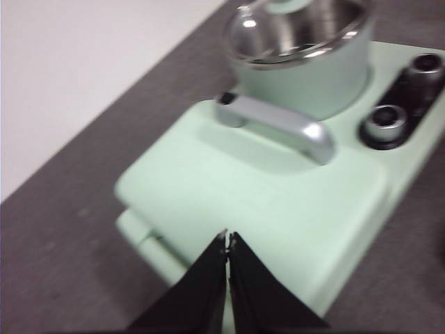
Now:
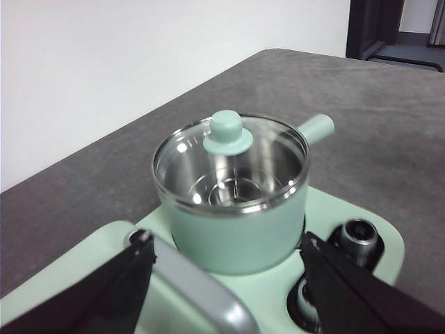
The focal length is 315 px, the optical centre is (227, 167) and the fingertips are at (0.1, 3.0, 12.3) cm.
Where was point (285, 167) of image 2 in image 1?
[345, 19]
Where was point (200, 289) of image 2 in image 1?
[282, 118]
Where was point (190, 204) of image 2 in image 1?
[264, 61]
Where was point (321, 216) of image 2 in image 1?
[388, 65]
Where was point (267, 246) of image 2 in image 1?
[335, 89]
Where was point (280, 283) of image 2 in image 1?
[351, 121]
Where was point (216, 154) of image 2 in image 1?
[279, 16]
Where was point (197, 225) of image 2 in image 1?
[273, 80]
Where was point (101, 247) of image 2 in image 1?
[197, 119]
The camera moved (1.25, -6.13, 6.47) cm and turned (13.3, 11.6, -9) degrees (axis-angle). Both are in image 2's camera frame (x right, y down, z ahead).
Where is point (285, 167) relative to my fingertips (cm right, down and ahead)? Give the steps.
Same point in image 1: (345, 19)
Lens distortion: small
Without the rotation = (345, 19) rotated by (-13.3, -11.6, 9) degrees = (285, 119)
Shift in y = 119 - 167 = -48 px
Pixels from centre = 119 - 167 = -48 px
Depth = (focal length × move down - pixels from centre × move ahead) / shift = (315 × (-6.13) - (-48) × 6.47) / (-48) = (-1930.95 - (-310.56)) / (-48) = -1620.39 / (-48) = 33.8 cm
Right of the camera = (x - centre x) × depth / focal length = (285 - 227) × 33.8 / 315 = 6.2 cm
Down from the camera = (y - centre y) × depth / focal length = (167 - 167) × 33.8 / 315 = 0.0 cm
From the fingertips = (right, down, depth) - fingertips = (6.2, 0.0, 33.8) - (0.1, 3.0, 12.3) = (6.1, -3.0, 21.5) cm
Is that point where the fingertips would close? no
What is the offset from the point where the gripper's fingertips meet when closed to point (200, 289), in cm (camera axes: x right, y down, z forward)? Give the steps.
Same point in image 1: (282, 118)
Lens distortion: small
Without the rotation = (282, 118) rotated by (-13.3, -11.6, 9) degrees = (219, 196)
Shift in y = 196 - 289 = -93 px
Pixels from centre = 196 - 167 = 29 px
Depth = (focal length × move down - pixels from centre × move ahead) / shift = (315 × (-6.13) - 29 × 6.47) / (-93) = (-1930.95 - 187.63) / (-93) = -2118.58 / (-93) = 22.8 cm
Right of the camera = (x - centre x) × depth / focal length = (200 - 227) × 22.8 / 315 = -2.0 cm
Down from the camera = (y - centre y) × depth / focal length = (289 - 167) × 22.8 / 315 = 8.8 cm
From the fingertips = (right, down, depth) - fingertips = (-2.0, 8.8, 22.8) - (0.1, 3.0, 12.3) = (-2.1, 5.8, 10.5) cm
Is that point where the fingertips would close? no
